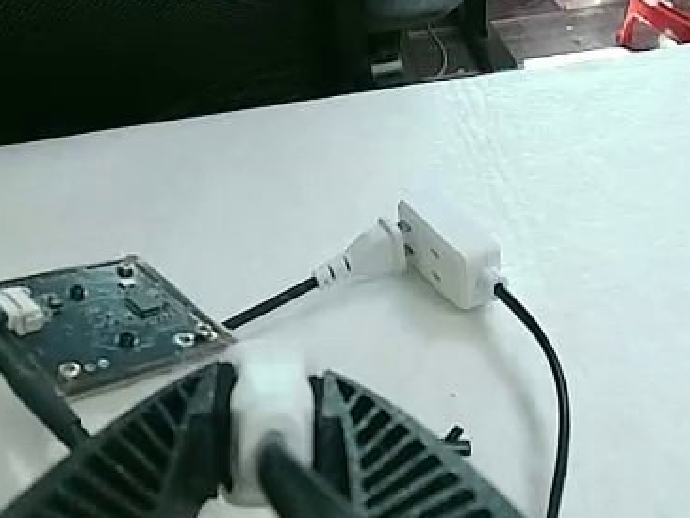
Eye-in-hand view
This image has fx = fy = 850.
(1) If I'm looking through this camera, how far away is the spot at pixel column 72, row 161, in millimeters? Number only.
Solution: 468
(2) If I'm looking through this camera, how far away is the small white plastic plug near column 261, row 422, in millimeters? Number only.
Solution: 120
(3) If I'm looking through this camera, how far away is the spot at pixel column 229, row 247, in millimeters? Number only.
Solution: 391
